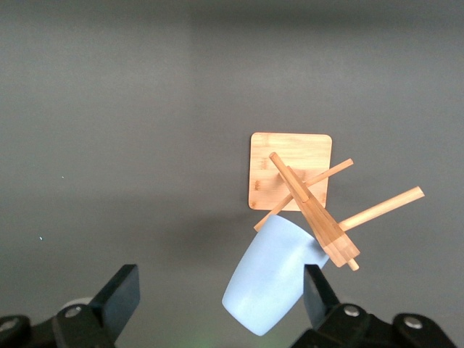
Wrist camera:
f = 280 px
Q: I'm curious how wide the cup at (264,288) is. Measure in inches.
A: Something like 2.7 in.
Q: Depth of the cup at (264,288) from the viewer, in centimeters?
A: Roughly 26.9 cm from the viewpoint.
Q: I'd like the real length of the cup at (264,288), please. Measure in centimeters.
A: I make the cup at (264,288) about 10.8 cm.
